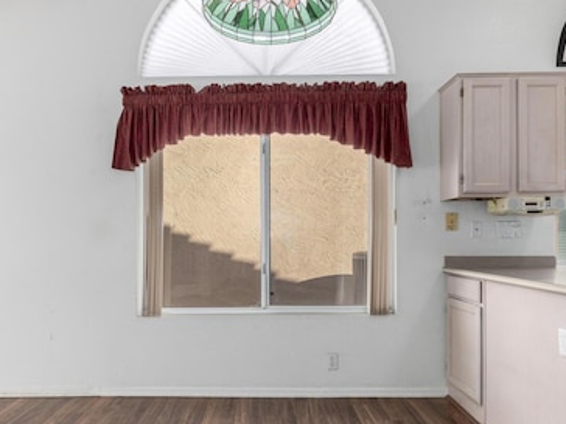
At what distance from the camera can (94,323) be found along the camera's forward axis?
3813mm

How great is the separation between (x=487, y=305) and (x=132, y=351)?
2.48 m

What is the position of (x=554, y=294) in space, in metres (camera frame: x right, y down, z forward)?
(1.23, 0.38, 2.40)

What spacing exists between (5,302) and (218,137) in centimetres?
202

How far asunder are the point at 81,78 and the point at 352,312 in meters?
2.68

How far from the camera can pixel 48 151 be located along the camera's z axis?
388 cm

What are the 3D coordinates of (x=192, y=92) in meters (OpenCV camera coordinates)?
(-0.66, -0.86, 3.83)

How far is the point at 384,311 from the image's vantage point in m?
3.88

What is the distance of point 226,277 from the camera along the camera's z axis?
400 cm

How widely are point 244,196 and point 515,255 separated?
81.6 inches

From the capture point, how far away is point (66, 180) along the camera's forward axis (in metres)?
3.88

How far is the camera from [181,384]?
3.79 metres

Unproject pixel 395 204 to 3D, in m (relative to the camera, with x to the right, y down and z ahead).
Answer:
(0.84, -0.05, 3.95)

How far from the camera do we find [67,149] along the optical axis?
3893mm

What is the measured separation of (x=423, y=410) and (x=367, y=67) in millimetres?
2520

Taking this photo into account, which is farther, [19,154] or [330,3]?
[19,154]

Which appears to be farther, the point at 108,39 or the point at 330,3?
the point at 108,39

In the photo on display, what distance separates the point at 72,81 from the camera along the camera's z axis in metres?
3.93

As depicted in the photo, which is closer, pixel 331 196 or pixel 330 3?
pixel 330 3

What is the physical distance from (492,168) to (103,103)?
2.81m

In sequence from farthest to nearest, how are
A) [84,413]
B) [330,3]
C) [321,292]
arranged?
[321,292] → [84,413] → [330,3]

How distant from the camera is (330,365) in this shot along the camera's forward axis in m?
3.82

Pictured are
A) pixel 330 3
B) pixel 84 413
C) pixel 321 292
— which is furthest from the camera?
pixel 321 292
